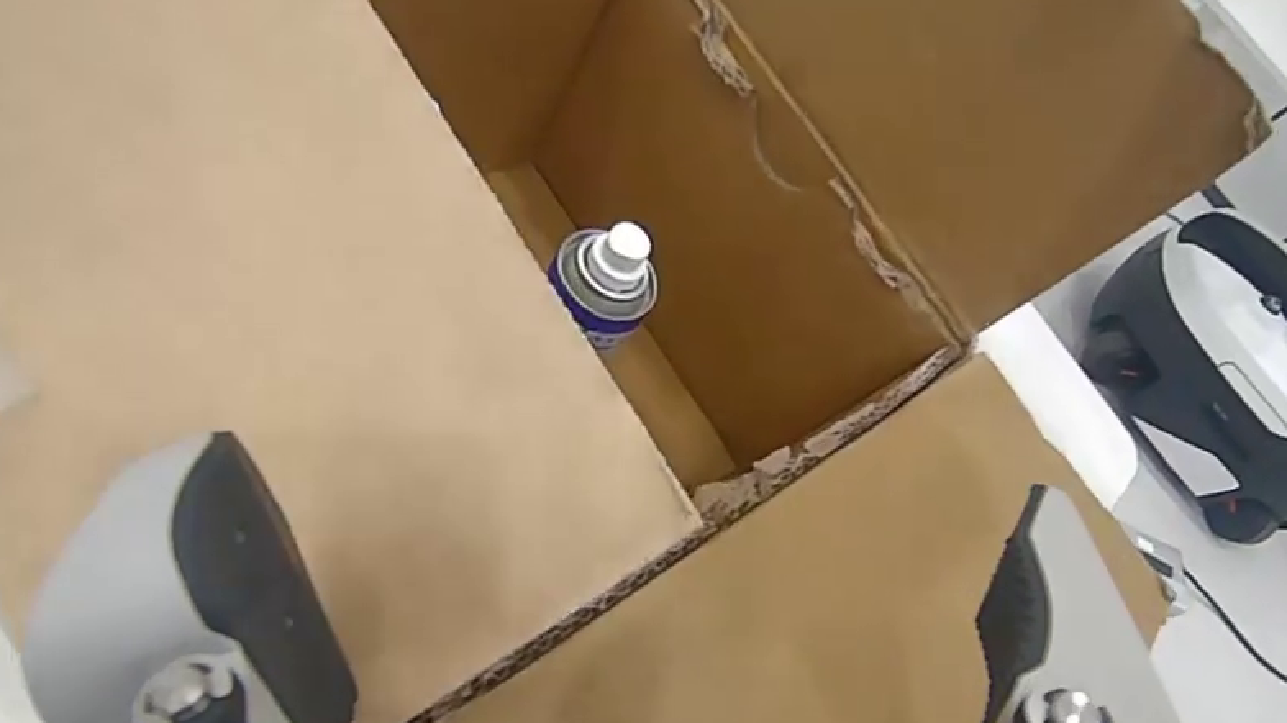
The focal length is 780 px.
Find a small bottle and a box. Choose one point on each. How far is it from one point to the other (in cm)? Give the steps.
Small bottle: pixel (602, 272), depth ≈ 30.0 cm
Box: pixel (828, 74), depth ≈ 31.1 cm
Offset in the image plane ≈ 12.1 cm
Depth offset = 31.1 − 30.0 = 1.1 cm
Distance = √(offset in the image plane² + depth offset²) = √(12.1² + 1.1²) = 12.1 cm
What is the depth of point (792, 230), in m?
0.34
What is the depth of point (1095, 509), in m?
0.29
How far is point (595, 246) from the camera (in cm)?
30.1
